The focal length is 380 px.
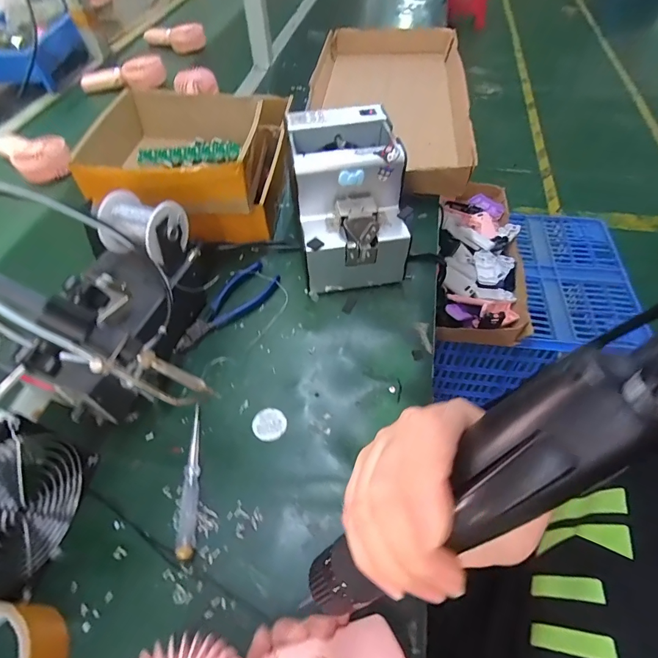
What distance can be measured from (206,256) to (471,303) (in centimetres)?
56.6

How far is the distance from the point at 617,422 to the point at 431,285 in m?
0.401

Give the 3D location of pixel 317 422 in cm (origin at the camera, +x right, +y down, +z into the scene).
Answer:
(-1.2, 9.6, 39.7)

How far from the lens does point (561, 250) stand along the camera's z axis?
3.256ft

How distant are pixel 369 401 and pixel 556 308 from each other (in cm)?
68.7

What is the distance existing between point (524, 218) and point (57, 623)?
46.21 inches

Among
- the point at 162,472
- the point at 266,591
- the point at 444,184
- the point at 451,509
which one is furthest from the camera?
the point at 444,184

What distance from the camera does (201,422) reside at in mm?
397

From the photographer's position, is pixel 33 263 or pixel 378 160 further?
pixel 33 263

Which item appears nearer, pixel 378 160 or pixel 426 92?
pixel 378 160

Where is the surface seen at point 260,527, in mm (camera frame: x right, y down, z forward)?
(-61, 177, 342)

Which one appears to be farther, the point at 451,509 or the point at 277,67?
the point at 277,67

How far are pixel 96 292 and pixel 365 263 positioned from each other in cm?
28.2

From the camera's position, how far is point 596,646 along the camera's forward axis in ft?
0.659

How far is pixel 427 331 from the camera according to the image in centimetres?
46.0

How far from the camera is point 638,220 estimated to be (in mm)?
1612

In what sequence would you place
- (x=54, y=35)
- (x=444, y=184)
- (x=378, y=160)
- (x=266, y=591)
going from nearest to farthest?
(x=266, y=591), (x=378, y=160), (x=444, y=184), (x=54, y=35)

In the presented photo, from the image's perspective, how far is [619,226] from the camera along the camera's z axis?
5.306 feet

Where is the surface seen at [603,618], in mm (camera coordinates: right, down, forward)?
(146, 154, 203)

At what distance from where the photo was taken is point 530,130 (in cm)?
201.9

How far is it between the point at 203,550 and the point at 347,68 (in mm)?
1037

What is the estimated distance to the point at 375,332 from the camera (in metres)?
0.462

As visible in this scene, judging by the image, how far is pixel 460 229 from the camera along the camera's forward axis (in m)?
0.948
